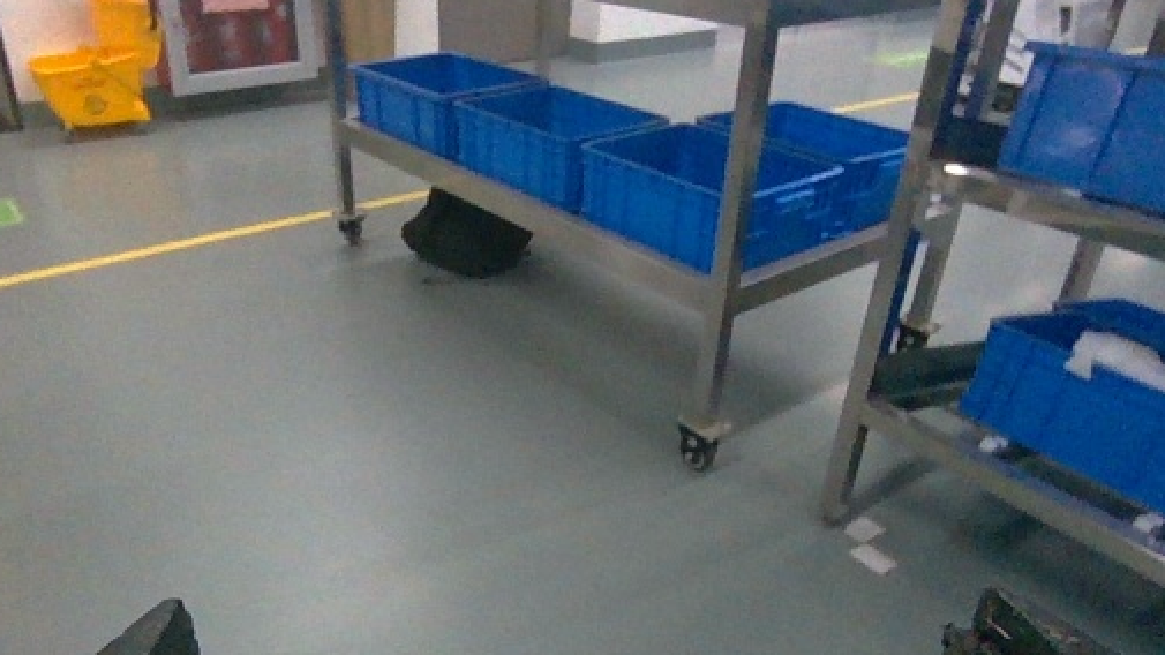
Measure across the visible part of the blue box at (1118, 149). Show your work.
Physical size ≈ 17.7 cm
Edge pixels: (1107, 199), (1140, 57)
Apparent size = √((1140 − 1107)² + (199 − 57)²) = 146 px
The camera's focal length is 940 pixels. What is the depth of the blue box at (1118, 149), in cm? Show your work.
Depth = focal length × physical size ÷ apparent size = 940 × 17.7 ÷ 146 = 114.0 cm
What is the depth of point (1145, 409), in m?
1.335
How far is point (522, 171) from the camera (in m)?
2.139
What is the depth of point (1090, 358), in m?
1.388
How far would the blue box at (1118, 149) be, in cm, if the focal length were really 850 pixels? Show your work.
Depth = focal length × physical size ÷ apparent size = 850 × 17.7 ÷ 146 = 103.0 cm
